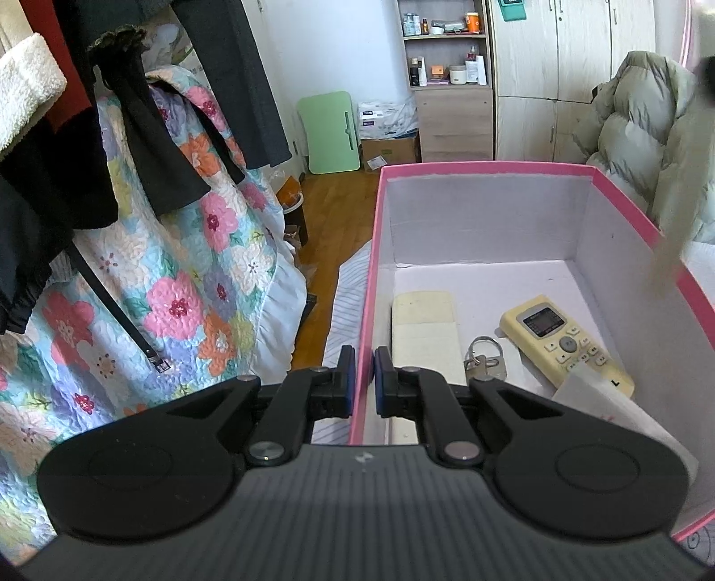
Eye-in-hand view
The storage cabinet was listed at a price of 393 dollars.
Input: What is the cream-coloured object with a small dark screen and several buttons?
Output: It appears to be a remote control.
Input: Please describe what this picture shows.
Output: The picture shows a black gripper in front of a white box with pink edges that holds a few small items, in a room with hanging clothes, a floral quilt and pale cabinets.
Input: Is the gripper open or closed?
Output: Nearly closed, with a small gap.
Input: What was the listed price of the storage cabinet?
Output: The listed price of the storage cabinet was 393 dollars.
Input: How far apart, point to point, are the cream flat remote seen at (x=425, y=331) and the green board seen at (x=331, y=132)? Answer in centimetres.
Output: approximately 223.3 cm
